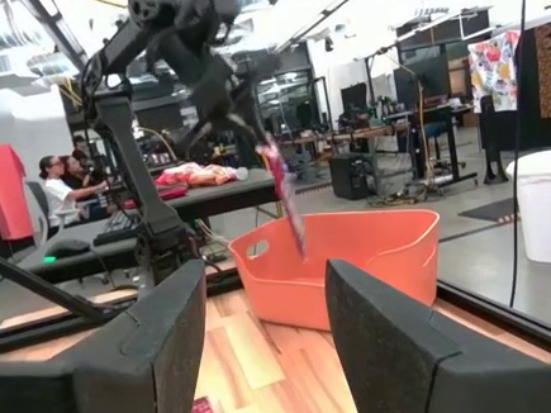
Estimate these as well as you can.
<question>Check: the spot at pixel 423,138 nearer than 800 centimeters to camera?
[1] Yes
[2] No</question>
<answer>[1]</answer>
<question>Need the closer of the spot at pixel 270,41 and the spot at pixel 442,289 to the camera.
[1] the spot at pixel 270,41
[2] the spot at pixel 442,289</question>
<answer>[2]</answer>
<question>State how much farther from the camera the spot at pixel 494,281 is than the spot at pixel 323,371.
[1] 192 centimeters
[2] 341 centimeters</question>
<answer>[1]</answer>
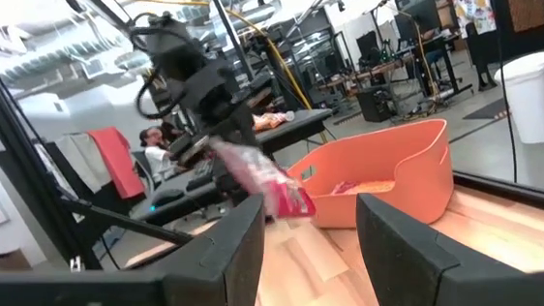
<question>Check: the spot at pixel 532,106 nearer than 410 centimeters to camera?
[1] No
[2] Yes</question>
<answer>[2]</answer>
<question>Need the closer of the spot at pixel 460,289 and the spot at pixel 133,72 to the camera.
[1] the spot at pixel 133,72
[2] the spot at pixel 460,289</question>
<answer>[2]</answer>
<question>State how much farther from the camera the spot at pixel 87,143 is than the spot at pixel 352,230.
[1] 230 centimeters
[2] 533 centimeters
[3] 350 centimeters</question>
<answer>[3]</answer>
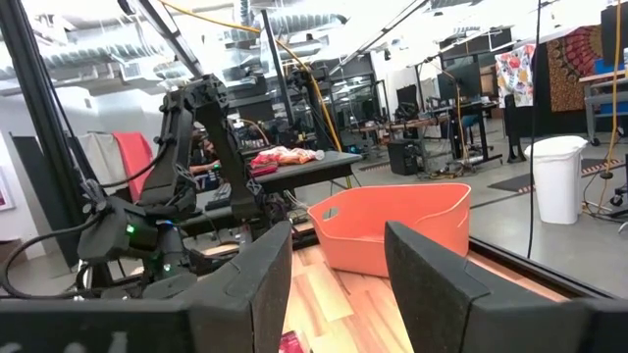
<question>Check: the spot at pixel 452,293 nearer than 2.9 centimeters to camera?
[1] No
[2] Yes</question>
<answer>[1]</answer>
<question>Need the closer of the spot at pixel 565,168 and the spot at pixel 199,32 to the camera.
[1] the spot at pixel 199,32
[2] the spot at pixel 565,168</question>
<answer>[2]</answer>
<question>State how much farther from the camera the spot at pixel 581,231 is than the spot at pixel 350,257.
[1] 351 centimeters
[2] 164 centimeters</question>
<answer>[2]</answer>
